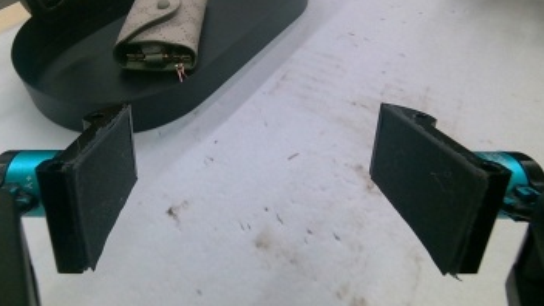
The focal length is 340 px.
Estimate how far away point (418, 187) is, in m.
0.086
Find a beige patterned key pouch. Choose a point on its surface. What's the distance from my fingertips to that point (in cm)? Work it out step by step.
Where the fingertips would meet: at (252, 142), depth ≈ 11.4 cm
Beige patterned key pouch: at (156, 45), depth ≈ 25.0 cm
Forward = object depth − fingertip depth = 25.0 − 11.4 = 13.6 cm
Right of the fingertips ≈ -6.0 cm
Down from the fingertips ≈ -6.3 cm
Total distance = √(forward² + right² + down²) = √(13.6² + (-6.0)² + (-6.3)²) = 16.1 cm
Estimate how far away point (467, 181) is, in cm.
7.0
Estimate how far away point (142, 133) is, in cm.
22.0
